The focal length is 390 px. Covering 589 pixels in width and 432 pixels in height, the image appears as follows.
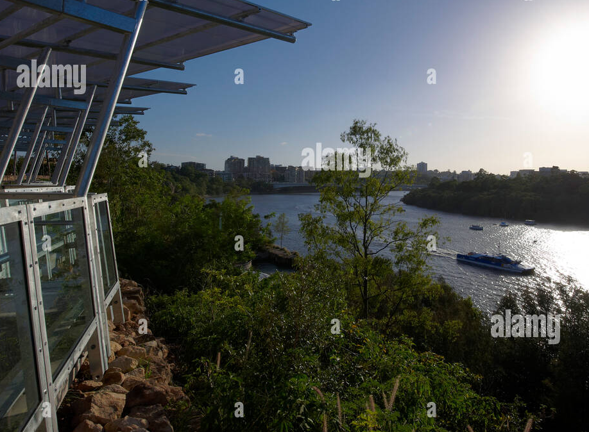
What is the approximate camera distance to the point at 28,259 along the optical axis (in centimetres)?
213

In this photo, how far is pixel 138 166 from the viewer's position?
47.1 feet

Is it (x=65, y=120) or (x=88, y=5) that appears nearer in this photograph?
(x=88, y=5)

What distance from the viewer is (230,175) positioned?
33349 mm

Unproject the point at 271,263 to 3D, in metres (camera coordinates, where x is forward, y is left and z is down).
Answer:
(27.75, 1.49, 3.24)

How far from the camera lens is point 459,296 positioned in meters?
21.8

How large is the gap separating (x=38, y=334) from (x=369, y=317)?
45.5 ft

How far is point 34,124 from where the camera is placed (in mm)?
10109

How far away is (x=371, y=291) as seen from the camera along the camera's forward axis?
1825 centimetres

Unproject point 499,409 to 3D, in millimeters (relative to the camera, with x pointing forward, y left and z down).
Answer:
(5214, -2830, 2657)

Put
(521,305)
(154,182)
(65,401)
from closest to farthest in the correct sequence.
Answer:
(65,401)
(154,182)
(521,305)

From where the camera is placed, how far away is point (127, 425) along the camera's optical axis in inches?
113

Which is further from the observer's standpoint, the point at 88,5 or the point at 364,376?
the point at 364,376

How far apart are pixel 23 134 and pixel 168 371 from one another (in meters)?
10.5

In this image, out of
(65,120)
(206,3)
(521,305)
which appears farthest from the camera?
(521,305)

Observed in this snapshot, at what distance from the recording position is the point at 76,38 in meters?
4.39

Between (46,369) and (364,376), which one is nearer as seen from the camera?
(46,369)

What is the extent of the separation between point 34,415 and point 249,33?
4.20 metres

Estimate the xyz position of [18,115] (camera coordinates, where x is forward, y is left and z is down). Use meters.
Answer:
(4.65, 3.07, -1.15)

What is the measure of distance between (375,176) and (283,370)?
573 inches

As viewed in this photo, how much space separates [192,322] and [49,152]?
12.0 meters

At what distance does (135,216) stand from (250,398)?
11308mm

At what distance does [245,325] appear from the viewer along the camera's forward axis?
15.5ft
